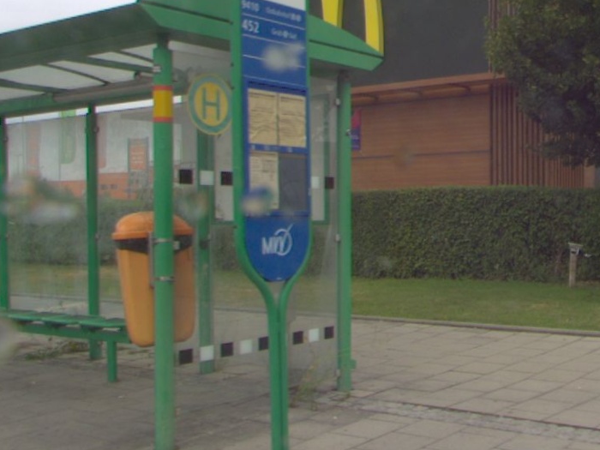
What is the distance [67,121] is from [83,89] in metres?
0.87

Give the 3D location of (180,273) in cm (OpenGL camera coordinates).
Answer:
(-65, -27, -511)

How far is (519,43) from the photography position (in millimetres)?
10675

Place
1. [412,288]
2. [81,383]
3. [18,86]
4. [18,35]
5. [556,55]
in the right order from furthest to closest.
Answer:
[412,288] → [556,55] → [18,86] → [81,383] → [18,35]

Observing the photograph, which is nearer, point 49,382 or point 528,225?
point 49,382

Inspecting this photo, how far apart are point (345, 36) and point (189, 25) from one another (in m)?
1.29

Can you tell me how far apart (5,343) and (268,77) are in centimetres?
574

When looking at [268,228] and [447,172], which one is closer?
[268,228]

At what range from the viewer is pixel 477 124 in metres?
19.7

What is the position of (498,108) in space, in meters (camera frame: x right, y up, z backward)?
(4.61, 2.63, -19.20)

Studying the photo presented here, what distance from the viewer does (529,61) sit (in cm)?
1034

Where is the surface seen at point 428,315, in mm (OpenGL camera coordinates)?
(1421, -968, -9245)

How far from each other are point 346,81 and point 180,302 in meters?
1.94

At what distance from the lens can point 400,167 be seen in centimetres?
2142

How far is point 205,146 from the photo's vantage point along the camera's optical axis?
709 centimetres

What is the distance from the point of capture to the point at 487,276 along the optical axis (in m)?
12.5

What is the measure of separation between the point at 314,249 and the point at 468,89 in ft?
52.5

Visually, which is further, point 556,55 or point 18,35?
point 556,55

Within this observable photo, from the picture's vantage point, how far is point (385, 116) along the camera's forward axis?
2173 centimetres

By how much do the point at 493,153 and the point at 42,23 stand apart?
1525cm

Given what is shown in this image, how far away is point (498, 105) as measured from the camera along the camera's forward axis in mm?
19215

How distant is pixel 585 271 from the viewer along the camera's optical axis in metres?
11.7

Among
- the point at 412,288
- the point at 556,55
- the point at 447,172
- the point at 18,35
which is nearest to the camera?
the point at 18,35
